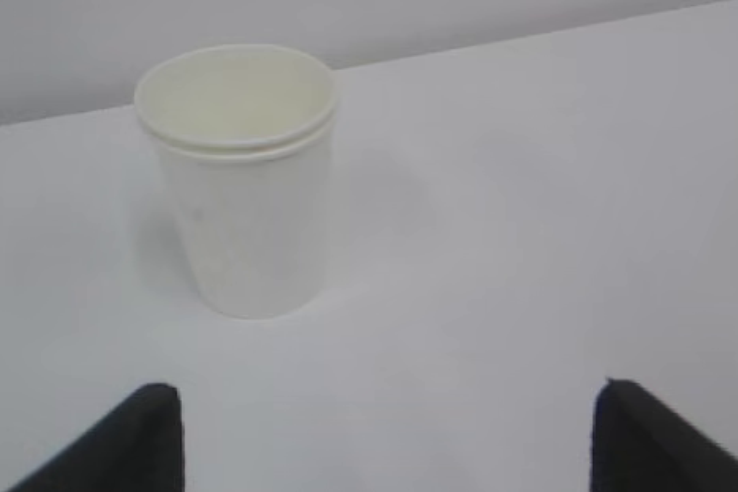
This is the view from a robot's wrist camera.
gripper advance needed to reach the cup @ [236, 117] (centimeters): 20.0
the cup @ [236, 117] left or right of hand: left
